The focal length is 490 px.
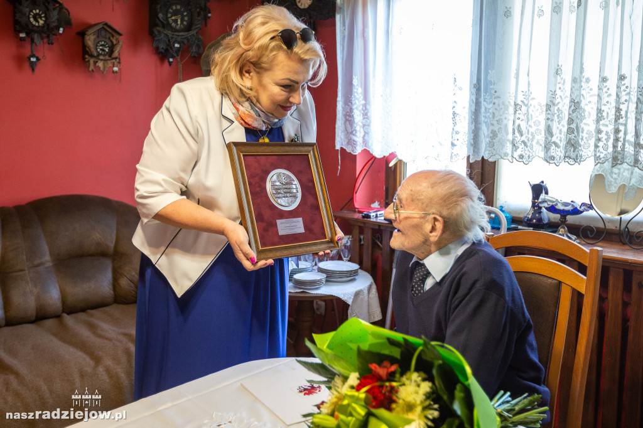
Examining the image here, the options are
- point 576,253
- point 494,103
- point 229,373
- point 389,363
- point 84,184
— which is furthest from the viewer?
point 84,184

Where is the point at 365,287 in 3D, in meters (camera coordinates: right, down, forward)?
(0.24, 0.40, 2.66)

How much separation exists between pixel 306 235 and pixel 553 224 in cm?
158

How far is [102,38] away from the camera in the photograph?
3.01 meters

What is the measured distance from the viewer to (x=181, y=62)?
3480 mm

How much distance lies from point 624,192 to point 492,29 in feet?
3.18

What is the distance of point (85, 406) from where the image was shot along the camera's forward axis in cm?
216

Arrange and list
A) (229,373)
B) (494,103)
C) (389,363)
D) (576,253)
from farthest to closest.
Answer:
(494,103)
(576,253)
(229,373)
(389,363)

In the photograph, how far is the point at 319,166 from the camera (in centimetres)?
148

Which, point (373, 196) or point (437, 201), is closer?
point (437, 201)

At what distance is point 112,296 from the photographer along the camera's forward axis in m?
2.91

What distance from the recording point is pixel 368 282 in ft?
8.94

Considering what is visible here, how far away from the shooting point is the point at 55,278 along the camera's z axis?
2.71 metres

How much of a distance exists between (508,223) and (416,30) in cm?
117

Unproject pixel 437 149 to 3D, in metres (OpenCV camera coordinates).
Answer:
(0.62, -0.35, 2.62)

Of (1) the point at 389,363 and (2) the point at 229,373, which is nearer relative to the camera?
(1) the point at 389,363

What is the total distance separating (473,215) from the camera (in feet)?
4.39

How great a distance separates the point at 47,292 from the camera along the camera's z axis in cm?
265

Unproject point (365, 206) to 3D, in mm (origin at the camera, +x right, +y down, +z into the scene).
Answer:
(304, -50, 3420)

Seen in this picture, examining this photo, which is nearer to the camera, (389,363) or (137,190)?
(389,363)

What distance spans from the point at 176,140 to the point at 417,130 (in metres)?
1.67

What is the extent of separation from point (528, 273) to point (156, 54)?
288 cm

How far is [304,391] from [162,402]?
30 centimetres
